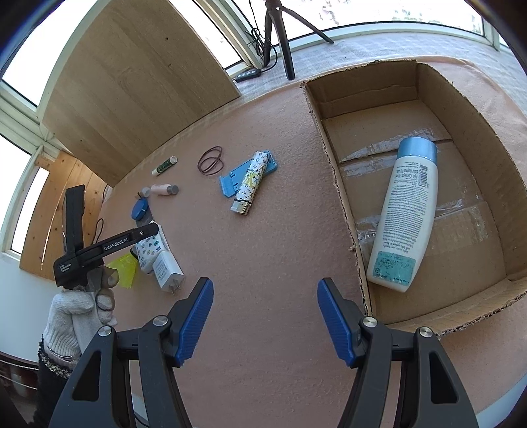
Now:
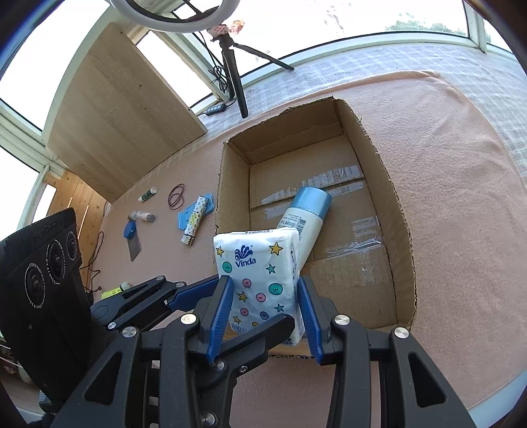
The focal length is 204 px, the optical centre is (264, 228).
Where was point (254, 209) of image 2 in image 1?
[344, 163]
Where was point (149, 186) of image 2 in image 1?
[165, 157]
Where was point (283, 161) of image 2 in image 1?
[364, 116]
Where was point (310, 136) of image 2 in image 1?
[390, 95]
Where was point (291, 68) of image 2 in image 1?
[331, 41]
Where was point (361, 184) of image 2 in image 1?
[451, 145]
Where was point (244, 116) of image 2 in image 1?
[290, 78]
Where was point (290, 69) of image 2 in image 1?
[330, 42]
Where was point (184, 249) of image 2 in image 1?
[234, 221]
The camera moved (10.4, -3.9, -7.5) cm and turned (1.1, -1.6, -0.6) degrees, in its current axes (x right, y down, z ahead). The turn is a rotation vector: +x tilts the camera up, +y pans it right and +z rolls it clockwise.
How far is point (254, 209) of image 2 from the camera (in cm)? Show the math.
Match in image 1: (344, 163)
Lens distortion: too large to triangulate
Depth by eye ≈ 27.2 cm
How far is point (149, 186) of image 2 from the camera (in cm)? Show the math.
Match in image 1: (165, 157)
Lens distortion: too large to triangulate
Depth by eye ≈ 49.3 cm
